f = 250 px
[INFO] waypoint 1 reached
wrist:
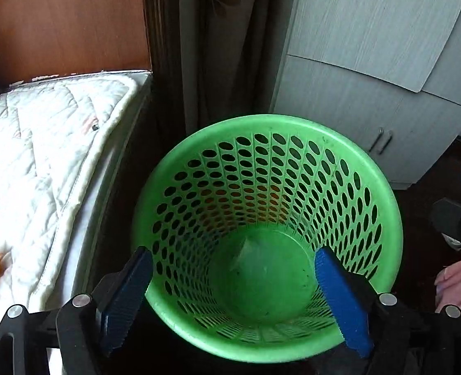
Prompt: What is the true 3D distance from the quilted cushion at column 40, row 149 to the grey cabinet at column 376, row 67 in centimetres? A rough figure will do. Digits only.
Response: 62

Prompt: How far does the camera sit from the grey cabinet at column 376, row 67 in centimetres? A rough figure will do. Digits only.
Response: 45

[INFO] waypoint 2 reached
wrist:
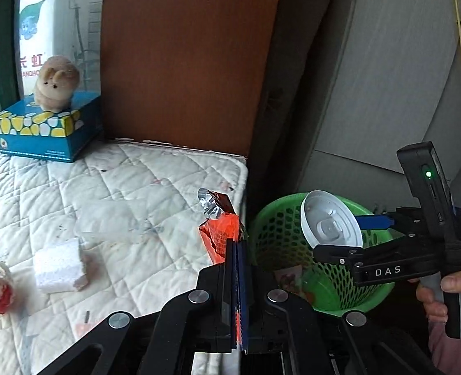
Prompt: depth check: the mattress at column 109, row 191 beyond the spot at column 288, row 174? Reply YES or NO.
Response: NO

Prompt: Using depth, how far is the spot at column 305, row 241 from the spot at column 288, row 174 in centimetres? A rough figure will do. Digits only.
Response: 37

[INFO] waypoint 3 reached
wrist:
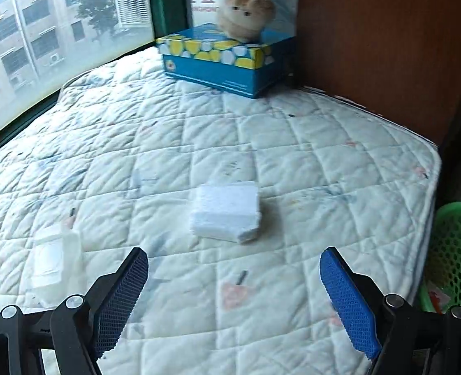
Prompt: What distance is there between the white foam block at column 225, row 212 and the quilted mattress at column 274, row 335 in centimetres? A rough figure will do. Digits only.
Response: 11

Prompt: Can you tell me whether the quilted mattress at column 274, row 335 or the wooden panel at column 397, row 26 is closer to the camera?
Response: quilted mattress

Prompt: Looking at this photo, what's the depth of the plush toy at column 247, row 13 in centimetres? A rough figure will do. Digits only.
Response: 30

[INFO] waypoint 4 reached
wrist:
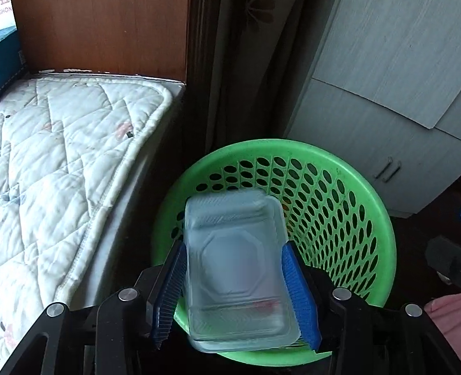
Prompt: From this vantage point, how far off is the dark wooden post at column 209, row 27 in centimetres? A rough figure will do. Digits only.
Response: 27

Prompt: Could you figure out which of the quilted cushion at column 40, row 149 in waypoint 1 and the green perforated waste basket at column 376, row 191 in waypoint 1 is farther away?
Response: green perforated waste basket

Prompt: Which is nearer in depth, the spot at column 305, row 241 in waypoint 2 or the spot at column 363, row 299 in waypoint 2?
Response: spot at column 363, row 299 in waypoint 2

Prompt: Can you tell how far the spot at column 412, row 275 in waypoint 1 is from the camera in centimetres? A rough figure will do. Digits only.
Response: 66

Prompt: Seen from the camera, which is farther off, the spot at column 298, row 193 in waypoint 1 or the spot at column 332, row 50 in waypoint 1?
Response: spot at column 332, row 50 in waypoint 1

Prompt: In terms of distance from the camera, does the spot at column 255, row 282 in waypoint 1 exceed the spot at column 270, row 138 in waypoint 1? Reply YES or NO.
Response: YES

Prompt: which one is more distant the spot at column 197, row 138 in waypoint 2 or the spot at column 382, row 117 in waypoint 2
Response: spot at column 382, row 117 in waypoint 2

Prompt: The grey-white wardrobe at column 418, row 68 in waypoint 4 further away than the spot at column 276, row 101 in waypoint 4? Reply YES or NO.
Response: NO

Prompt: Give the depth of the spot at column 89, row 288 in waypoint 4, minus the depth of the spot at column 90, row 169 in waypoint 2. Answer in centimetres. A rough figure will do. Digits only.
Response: -23

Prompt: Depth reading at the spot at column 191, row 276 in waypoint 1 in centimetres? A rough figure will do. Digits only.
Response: 33

